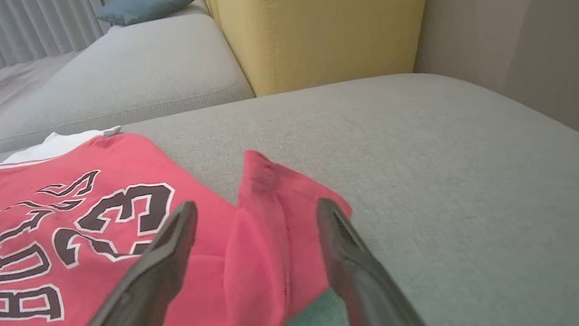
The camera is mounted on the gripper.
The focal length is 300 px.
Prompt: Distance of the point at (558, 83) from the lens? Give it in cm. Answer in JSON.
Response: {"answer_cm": 51}

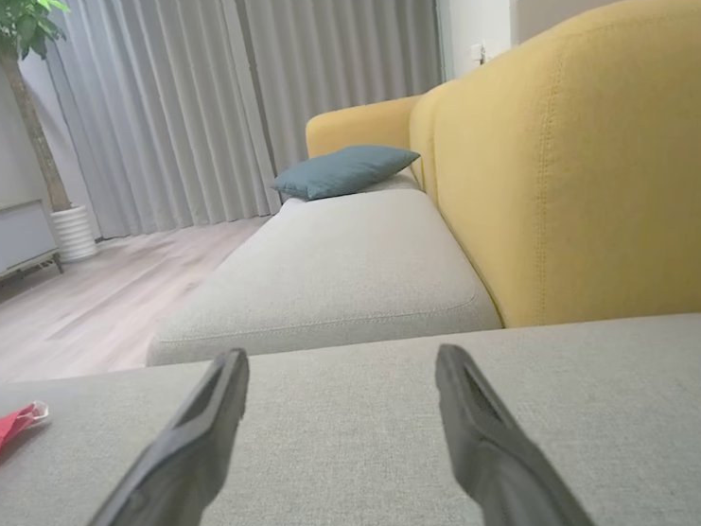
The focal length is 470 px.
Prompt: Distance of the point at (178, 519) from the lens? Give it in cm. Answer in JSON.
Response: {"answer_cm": 7}

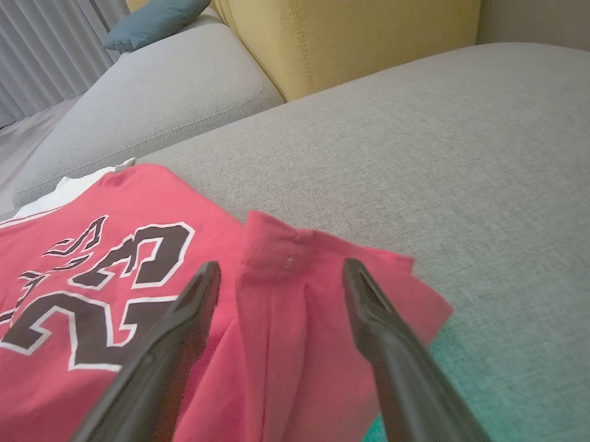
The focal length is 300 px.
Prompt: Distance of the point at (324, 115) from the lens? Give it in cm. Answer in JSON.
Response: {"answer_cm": 31}

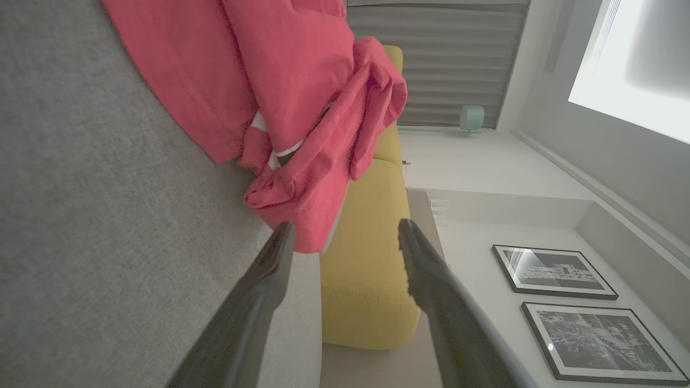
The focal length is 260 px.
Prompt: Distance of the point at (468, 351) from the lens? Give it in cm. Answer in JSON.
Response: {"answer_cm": 6}

